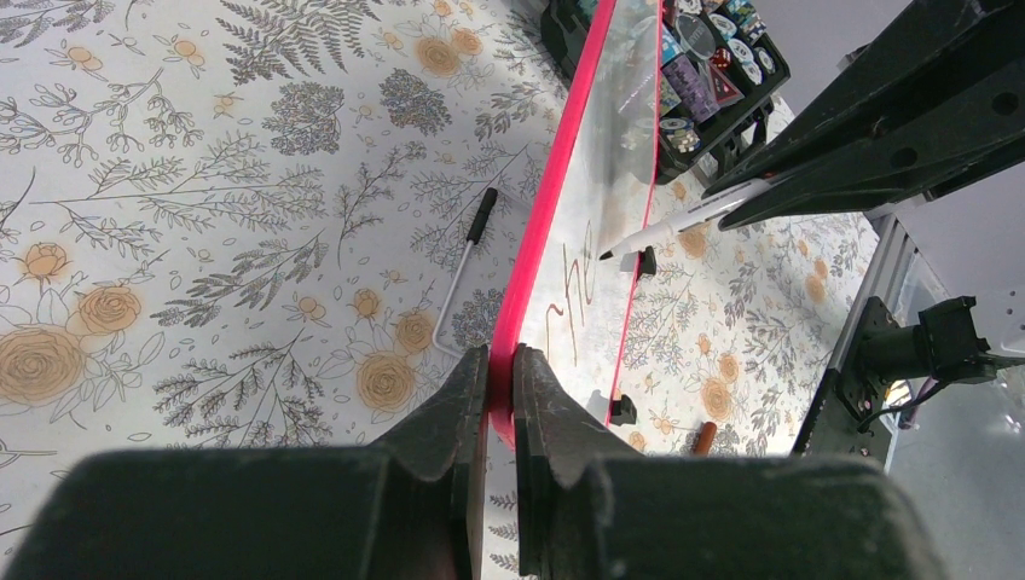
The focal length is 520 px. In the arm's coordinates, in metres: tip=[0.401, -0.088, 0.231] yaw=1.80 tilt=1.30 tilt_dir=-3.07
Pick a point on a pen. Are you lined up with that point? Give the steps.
Pen: pixel (721, 204)
Where the gripper would land if lowered straight down: (347, 438)
Offset right in the image ≈ 0.113 m
Offset up in the image ≈ 0.089 m
Image right, in the arm's axes = (cos(yaw), sin(yaw)) = (cos(1.80), sin(1.80)) = (-0.227, 0.974)
Image up, in the arm's axes = (-sin(yaw), cos(yaw)) = (-0.974, -0.227)
Move = offset right × image right + offset up × image up = 0.113 × (-0.227, 0.974) + 0.089 × (-0.974, -0.227) = (-0.112, 0.090) m
Goal = tip + move = (0.401, -0.088) + (-0.112, 0.090) = (0.289, 0.002) m
Length of the move = √((-0.112)² + 0.090²) = 0.144 m
Lined up (within 0.02 m)? 0.144 ≥ 0.02, so no
